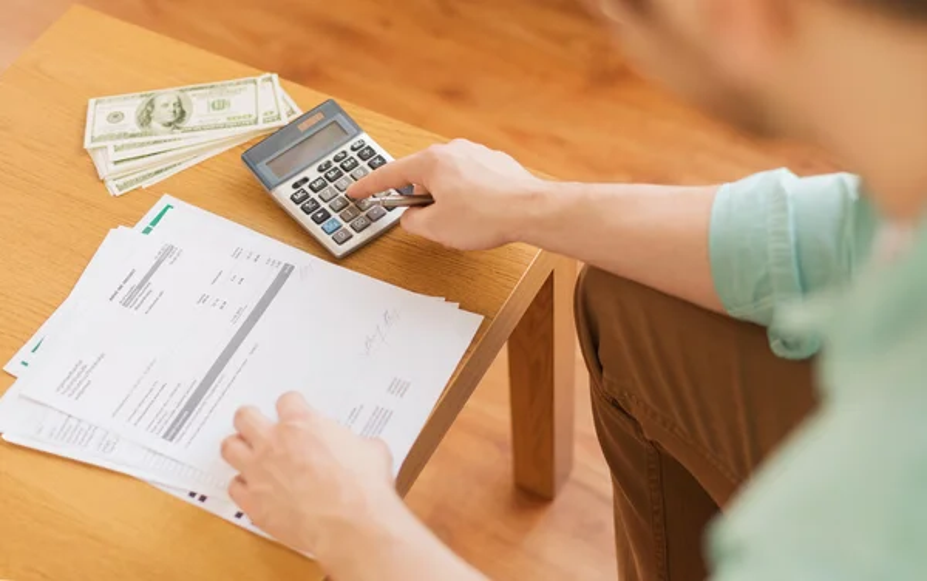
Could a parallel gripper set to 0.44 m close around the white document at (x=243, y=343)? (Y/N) Y
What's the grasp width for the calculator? approximately 0.11 m
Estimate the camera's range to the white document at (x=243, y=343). approximately 1.14 m
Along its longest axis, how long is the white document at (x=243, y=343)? approximately 0.29 m
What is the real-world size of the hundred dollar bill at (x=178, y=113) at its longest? approximately 0.15 m
